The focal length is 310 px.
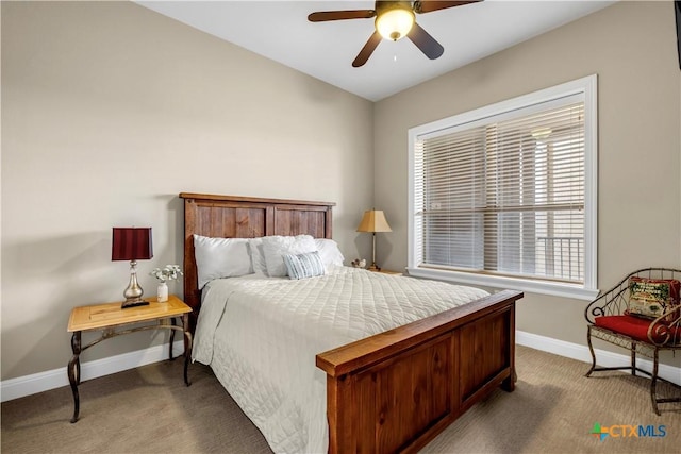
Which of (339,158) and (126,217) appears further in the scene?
(339,158)

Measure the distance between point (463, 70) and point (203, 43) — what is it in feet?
9.07

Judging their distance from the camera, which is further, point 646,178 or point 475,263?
point 475,263

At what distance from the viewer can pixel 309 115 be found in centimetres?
380

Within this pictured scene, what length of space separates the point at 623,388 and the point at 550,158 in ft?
6.46

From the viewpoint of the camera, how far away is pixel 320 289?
2238 mm

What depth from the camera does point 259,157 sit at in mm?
3352

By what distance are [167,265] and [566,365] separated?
139 inches

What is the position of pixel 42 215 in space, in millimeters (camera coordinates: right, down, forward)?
(-2130, -84, 2209)

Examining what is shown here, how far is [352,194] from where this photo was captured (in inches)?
170

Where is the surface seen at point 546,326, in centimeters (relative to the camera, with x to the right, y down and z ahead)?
(195, 95, 294)

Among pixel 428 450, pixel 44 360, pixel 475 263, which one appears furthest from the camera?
pixel 475 263

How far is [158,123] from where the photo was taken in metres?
2.70

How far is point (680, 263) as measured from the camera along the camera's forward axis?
7.41ft

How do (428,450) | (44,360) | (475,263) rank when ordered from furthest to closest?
(475,263) → (44,360) → (428,450)

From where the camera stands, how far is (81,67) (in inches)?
93.0

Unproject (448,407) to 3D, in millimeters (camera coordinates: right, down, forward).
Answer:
(593, 994, 1700)

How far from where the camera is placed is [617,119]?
253cm

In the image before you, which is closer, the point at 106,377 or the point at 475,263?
the point at 106,377

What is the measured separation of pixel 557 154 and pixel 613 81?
0.67m

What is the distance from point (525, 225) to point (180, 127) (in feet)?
11.4

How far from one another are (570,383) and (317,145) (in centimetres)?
338

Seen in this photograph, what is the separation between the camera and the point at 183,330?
2264 mm
